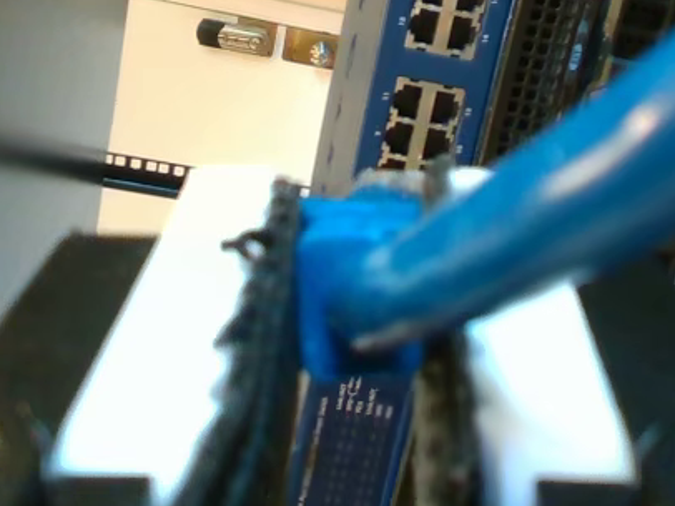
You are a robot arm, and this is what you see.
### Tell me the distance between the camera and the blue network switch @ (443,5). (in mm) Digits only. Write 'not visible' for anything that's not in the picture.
355

